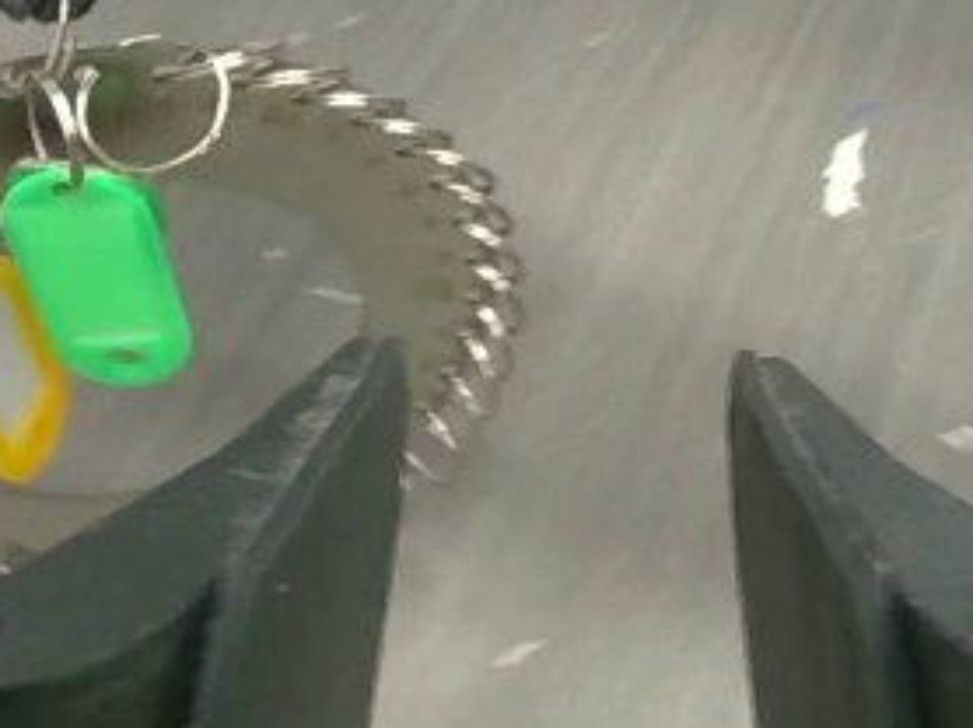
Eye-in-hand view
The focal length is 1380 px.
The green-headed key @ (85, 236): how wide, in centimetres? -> Something like 2.1 cm.
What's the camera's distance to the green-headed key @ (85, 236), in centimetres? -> Approximately 20.3 cm.
